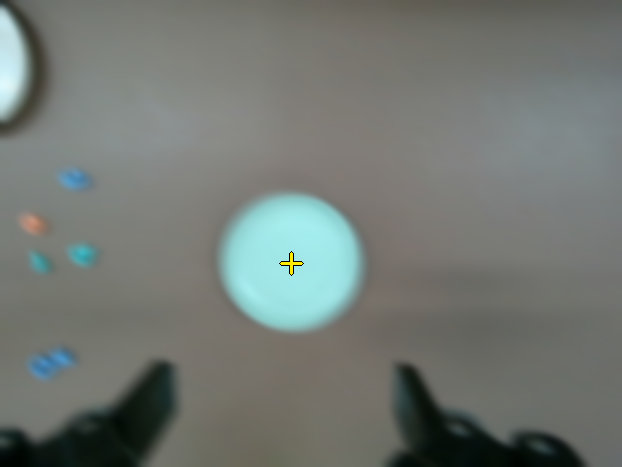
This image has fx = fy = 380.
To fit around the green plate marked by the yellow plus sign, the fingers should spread 20.1 centimeters.
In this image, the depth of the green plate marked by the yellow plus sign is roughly 56.0 centimeters.
